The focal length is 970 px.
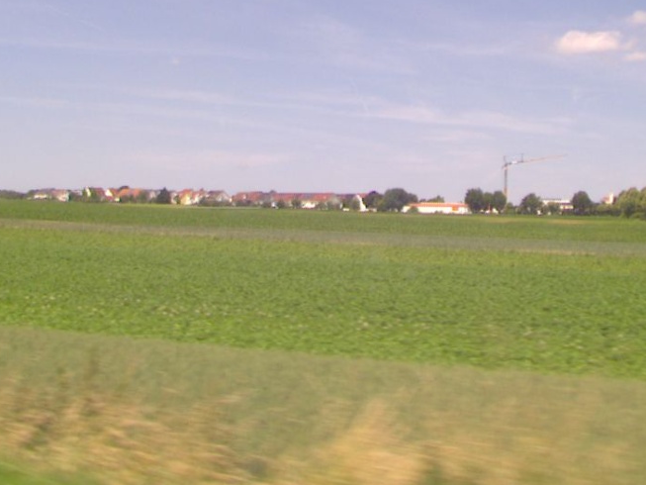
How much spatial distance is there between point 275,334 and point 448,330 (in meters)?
4.52

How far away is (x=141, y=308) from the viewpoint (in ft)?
89.6

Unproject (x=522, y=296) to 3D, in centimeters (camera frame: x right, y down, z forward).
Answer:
(700, 179, 3427)

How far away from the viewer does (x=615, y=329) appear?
2523 cm

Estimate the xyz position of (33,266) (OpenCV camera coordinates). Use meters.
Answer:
(-12.61, 0.96, 42.67)

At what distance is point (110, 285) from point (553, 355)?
19.0m

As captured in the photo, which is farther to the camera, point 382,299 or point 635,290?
point 635,290

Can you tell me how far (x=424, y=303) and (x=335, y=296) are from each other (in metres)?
3.01

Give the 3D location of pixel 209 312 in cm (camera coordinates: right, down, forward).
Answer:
(-307, 177, 2636)

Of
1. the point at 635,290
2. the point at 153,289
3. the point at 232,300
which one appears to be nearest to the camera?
the point at 232,300

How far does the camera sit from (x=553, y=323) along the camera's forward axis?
83.4 ft

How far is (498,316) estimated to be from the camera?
91.7ft

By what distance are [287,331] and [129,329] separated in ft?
12.0

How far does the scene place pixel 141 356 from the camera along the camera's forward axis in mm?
16632

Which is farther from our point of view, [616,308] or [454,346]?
[616,308]

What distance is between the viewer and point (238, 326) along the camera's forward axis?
76.3ft

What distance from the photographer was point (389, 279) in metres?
40.6

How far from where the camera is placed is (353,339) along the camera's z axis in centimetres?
2121

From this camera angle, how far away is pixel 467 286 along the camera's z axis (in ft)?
125

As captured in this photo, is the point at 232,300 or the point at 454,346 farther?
the point at 232,300

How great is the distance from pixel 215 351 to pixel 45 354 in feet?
10.1

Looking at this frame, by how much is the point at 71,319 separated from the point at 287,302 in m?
6.94

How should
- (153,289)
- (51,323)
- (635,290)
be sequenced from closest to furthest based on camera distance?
1. (51,323)
2. (153,289)
3. (635,290)
